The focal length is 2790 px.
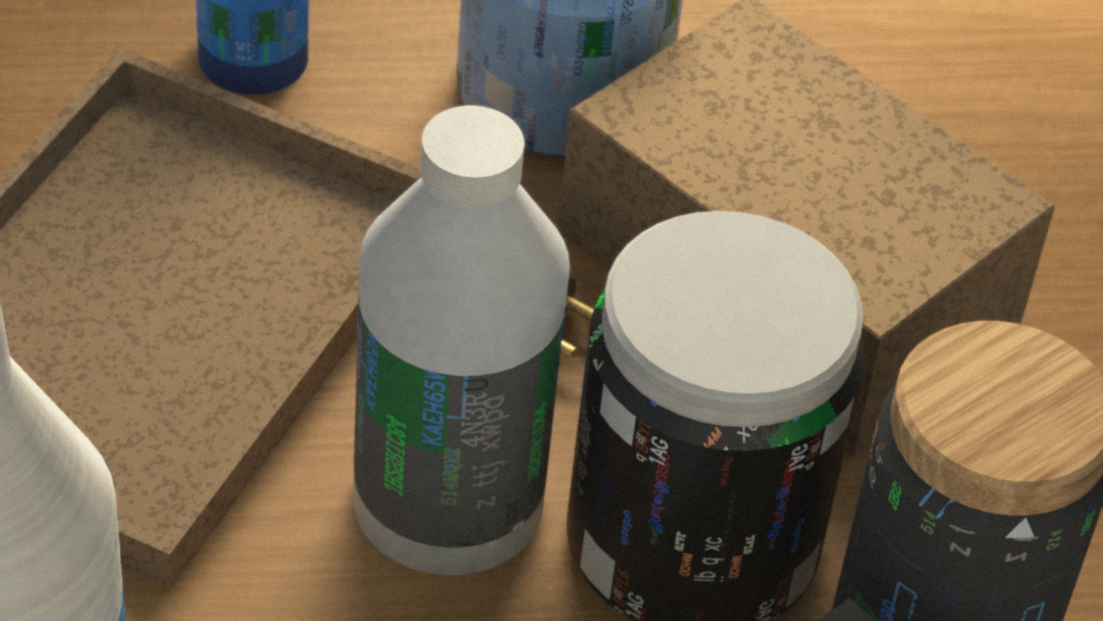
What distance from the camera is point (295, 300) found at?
99.6cm

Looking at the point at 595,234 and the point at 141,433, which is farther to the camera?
the point at 595,234

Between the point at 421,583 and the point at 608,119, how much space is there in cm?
18.1

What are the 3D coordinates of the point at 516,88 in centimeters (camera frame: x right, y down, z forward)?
(-1.3, -8.2, 103.2)

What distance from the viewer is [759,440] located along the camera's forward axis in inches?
32.92

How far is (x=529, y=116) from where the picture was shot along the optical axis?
3.409 feet

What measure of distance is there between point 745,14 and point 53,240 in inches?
10.43

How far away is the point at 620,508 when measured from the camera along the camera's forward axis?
875 millimetres

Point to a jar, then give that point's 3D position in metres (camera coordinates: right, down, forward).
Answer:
[979,481], at (0.122, 0.049, 0.795)

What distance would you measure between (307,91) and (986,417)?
0.36m

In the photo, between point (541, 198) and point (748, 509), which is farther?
point (541, 198)

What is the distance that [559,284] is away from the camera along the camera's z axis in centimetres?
85.0

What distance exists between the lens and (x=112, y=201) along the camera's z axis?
3.354 feet

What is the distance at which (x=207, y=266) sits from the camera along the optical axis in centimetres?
100.4

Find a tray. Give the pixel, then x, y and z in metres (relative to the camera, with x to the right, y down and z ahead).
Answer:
(183,285), at (-0.131, -0.009, 0.997)

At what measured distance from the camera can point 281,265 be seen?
3.304 ft

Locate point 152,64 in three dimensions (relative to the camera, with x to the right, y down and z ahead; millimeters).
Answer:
(-150, -93, 1051)

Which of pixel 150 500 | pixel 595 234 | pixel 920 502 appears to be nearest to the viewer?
pixel 920 502

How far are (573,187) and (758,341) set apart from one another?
187 millimetres
